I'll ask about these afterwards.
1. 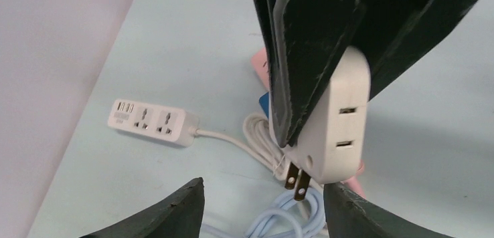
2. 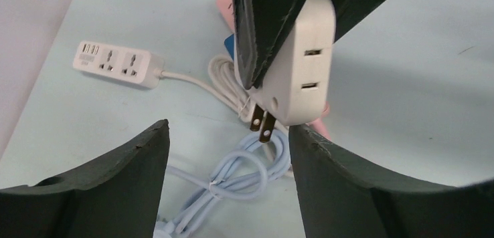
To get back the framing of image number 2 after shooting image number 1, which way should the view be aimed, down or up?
Down.
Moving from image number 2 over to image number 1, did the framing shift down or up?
Up.
